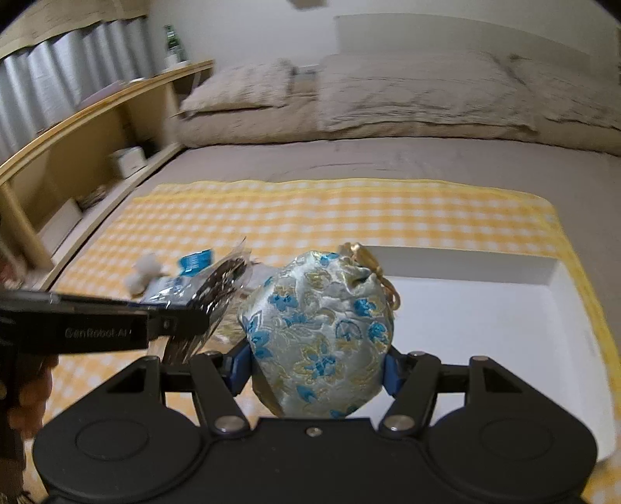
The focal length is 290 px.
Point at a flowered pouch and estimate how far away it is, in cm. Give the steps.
Location: (318, 326)
Edge pixels: (252, 349), (393, 319)
Span in the image = √((393 - 252)² + (349 - 319)²) = 144 px
Actual span ≈ 5.9 cm
Distance = focal length · actual span / span in the image = 290 · 5.9 / 144 = 11.9 cm
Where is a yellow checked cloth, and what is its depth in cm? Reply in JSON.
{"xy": [285, 219], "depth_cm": 52.3}
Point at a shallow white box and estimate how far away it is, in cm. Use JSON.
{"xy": [512, 308], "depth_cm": 30.5}
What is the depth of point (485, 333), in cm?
29.0
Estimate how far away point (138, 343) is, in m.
0.091
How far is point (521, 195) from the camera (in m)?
0.461
